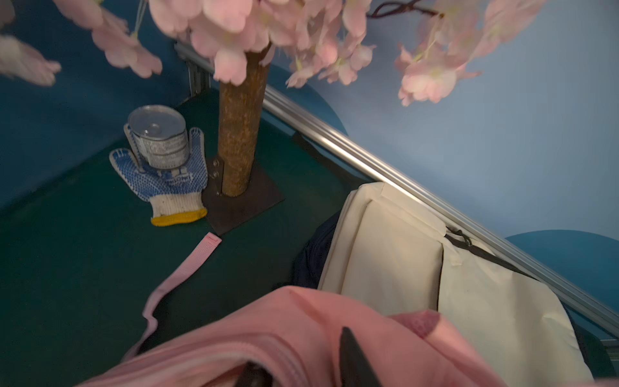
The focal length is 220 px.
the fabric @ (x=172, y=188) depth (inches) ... 12.8
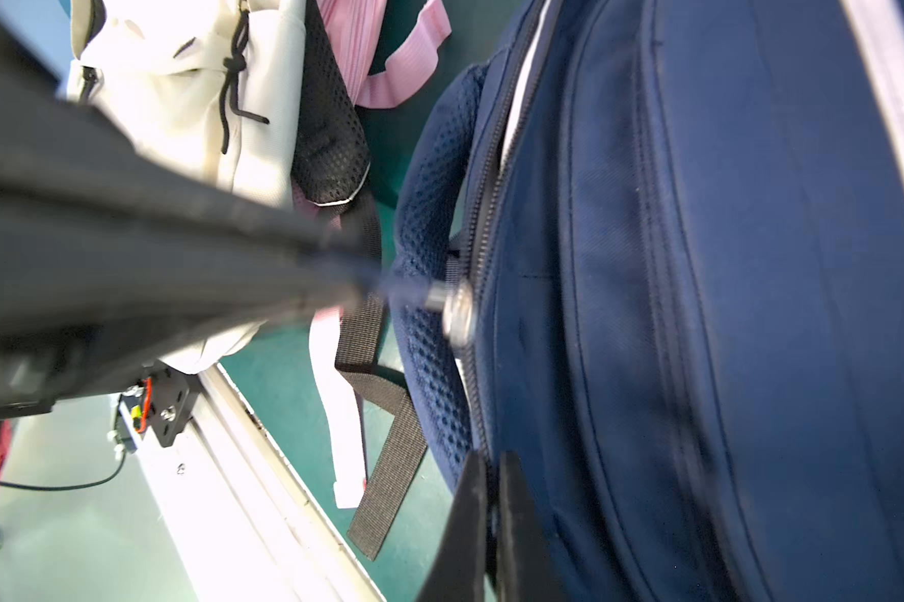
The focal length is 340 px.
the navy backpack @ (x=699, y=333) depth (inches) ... 3.5
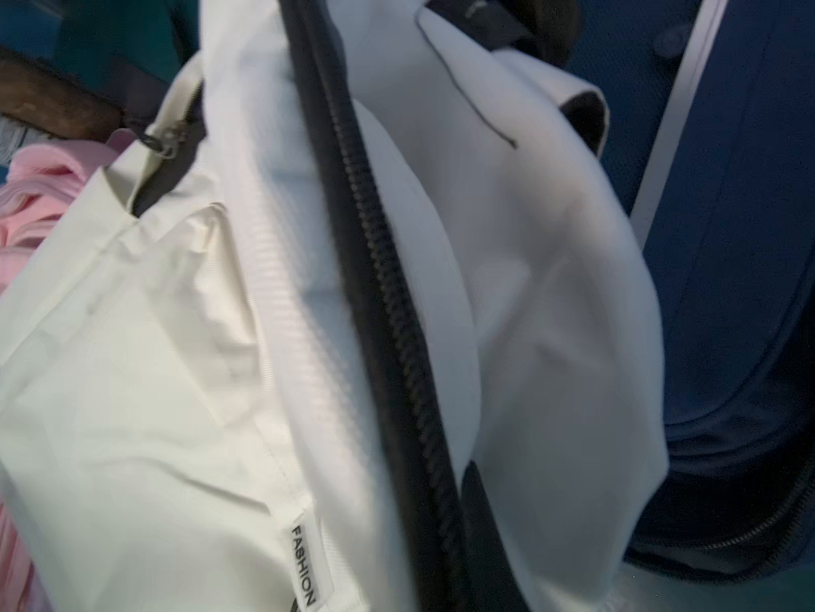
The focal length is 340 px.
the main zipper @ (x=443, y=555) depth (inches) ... 2.3
